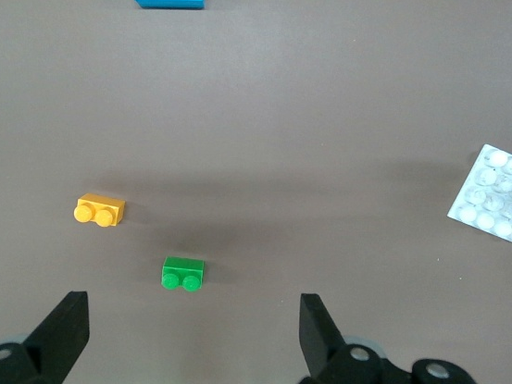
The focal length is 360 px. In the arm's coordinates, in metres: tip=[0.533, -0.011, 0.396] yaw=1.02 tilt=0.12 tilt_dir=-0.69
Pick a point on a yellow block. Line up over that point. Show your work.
Yellow block: at (103, 210)
Spot straight below the gripper: (216, 153)
Error right in the picture ~ -0.165 m
Error up in the picture ~ -0.073 m
Picture right, in the arm's axes = (cos(yaw), sin(yaw)) = (cos(1.02), sin(1.02)) = (0.523, 0.852)
Picture up, in the arm's axes = (-sin(yaw), cos(yaw)) = (-0.852, 0.523)
Move = error right * picture right + error up * picture up = -0.165 * (0.523, 0.852) + (-0.073) * (-0.852, 0.523) = (-0.024, -0.179) m
Target = tip + move = (0.533, -0.011) + (-0.024, -0.179) = (0.509, -0.190) m
Length of the move = sqrt((-0.024)**2 + (-0.179)**2) = 0.181 m
Lined up before moving (within 0.02 m)? 0.181 >= 0.02, so no
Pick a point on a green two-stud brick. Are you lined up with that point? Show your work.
Green two-stud brick: at (181, 272)
Spot straight below the gripper: (216, 153)
Error right in the picture ~ -0.055 m
Error up in the picture ~ -0.177 m
Picture right, in the arm's axes = (cos(yaw), sin(yaw)) = (cos(1.02), sin(1.02)) = (0.523, 0.852)
Picture up, in the arm's axes = (-sin(yaw), cos(yaw)) = (-0.852, 0.523)
Move = error right * picture right + error up * picture up = -0.055 * (0.523, 0.852) + (-0.177) * (-0.852, 0.523) = (0.122, -0.139) m
Target = tip + move = (0.533, -0.011) + (0.122, -0.139) = (0.655, -0.150) m
Length of the move = sqrt(0.122**2 + (-0.139)**2) = 0.185 m
Lined up (within 0.02 m)? 0.185 >= 0.02, so no
